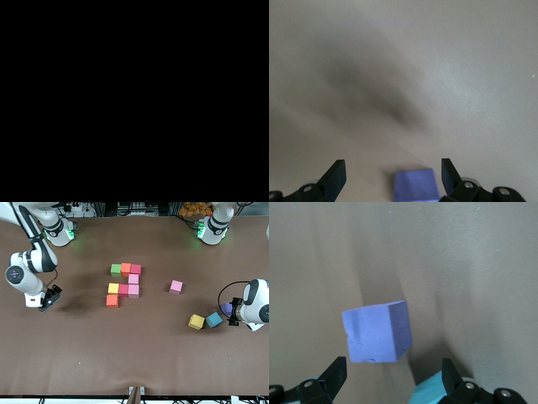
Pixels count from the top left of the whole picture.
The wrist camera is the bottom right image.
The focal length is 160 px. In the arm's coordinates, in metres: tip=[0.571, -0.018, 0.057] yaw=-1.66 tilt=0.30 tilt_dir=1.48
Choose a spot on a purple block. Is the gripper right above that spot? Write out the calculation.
Purple block: at (376, 332)
Spot straight below the gripper: (399, 361)
Offset right in the image ≈ -0.021 m
Offset up in the image ≈ 0.032 m
Image right, in the arm's axes = (cos(yaw), sin(yaw)) = (cos(-1.66), sin(-1.66)) = (-0.089, -0.996)
Image up, in the arm's axes = (-sin(yaw), cos(yaw)) = (0.996, -0.089)
Move = offset right × image right + offset up × image up = -0.021 × (-0.089, -0.996) + 0.032 × (0.996, -0.089) = (0.034, 0.018) m
Goal = tip + move = (0.571, -0.018) + (0.034, 0.018) = (0.605, 0.000) m
Length of the move = √(0.034² + 0.018²) = 0.038 m
Lined up (within 0.02 m)? 0.038 ≥ 0.02, so no
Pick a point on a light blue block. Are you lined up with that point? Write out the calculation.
Light blue block: at (429, 390)
Spot straight below the gripper: (399, 361)
Offset right in the image ≈ 0.032 m
Offset up in the image ≈ -0.038 m
Image right, in the arm's axes = (cos(yaw), sin(yaw)) = (cos(-1.66), sin(-1.66)) = (-0.089, -0.996)
Image up, in the arm's axes = (-sin(yaw), cos(yaw)) = (0.996, -0.089)
Move = offset right × image right + offset up × image up = 0.032 × (-0.089, -0.996) + (-0.038) × (0.996, -0.089) = (-0.041, -0.028) m
Goal = tip + move = (0.571, -0.018) + (-0.041, -0.028) = (0.530, -0.046) m
Length of the move = √((-0.041)² + (-0.028)²) = 0.050 m
Lined up (within 0.02 m)? 0.050 ≥ 0.02, so no
